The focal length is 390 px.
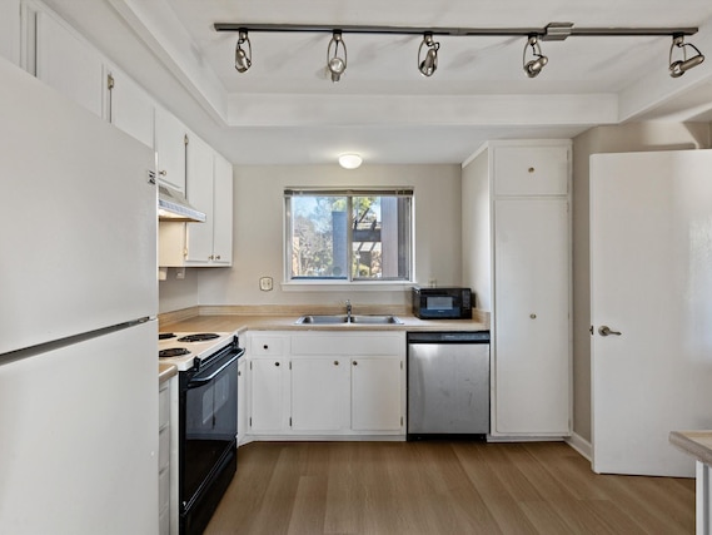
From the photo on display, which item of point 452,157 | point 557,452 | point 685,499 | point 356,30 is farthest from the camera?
point 452,157

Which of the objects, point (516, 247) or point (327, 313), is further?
point (327, 313)

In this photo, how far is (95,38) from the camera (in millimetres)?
1526

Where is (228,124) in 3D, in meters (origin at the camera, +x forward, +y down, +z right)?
(2.45, -0.91, -0.81)

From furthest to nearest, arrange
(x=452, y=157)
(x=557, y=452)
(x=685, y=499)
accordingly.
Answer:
(x=452, y=157), (x=557, y=452), (x=685, y=499)

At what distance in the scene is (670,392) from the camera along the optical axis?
2370 mm

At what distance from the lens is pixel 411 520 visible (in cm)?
201

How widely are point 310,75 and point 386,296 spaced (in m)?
1.97

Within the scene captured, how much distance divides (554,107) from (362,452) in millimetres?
2664

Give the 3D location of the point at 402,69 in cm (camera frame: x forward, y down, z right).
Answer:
(216, -110, 25)

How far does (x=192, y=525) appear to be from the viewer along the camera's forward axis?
1.77 meters

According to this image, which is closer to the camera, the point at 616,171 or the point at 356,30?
the point at 356,30

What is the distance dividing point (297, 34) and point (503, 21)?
950 millimetres

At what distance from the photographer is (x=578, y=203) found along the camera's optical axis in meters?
2.78

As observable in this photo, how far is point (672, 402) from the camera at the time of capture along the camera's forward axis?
2.37 m

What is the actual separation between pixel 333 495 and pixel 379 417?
0.75 meters

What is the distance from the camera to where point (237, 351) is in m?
2.43

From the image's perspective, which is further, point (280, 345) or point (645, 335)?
point (280, 345)

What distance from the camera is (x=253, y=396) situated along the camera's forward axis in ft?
9.43

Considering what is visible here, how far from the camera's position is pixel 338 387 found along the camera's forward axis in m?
2.88

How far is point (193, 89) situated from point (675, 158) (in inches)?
109

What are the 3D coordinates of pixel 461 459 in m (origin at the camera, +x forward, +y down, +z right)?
(2.67, 1.31, 0.72)

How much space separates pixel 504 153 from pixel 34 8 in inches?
106
